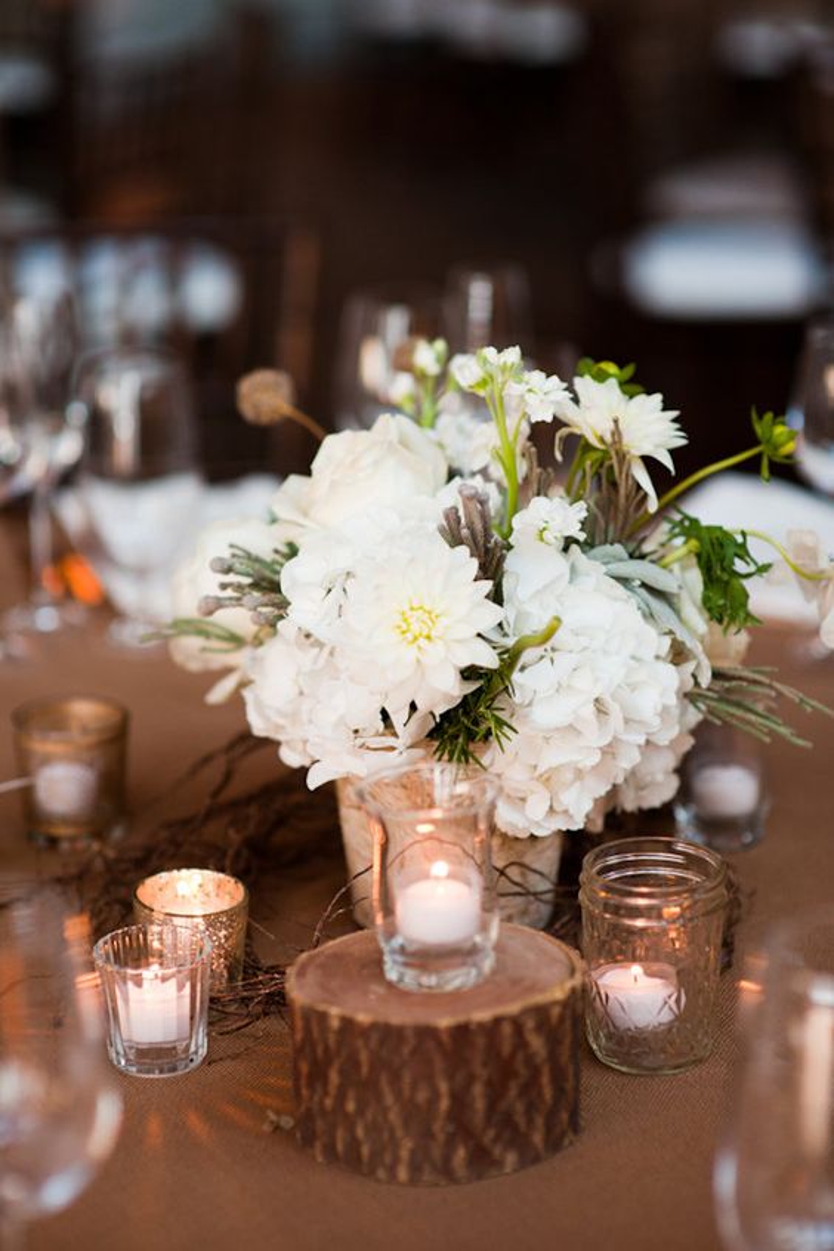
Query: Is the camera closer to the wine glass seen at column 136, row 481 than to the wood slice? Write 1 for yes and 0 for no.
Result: 0
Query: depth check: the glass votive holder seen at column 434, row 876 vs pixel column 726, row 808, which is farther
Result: Pixel column 726, row 808
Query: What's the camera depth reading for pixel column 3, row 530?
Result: 2.39 meters
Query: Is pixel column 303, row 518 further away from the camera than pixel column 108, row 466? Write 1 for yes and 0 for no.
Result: 0
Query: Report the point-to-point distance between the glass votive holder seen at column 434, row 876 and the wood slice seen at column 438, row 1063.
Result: 0.09 meters
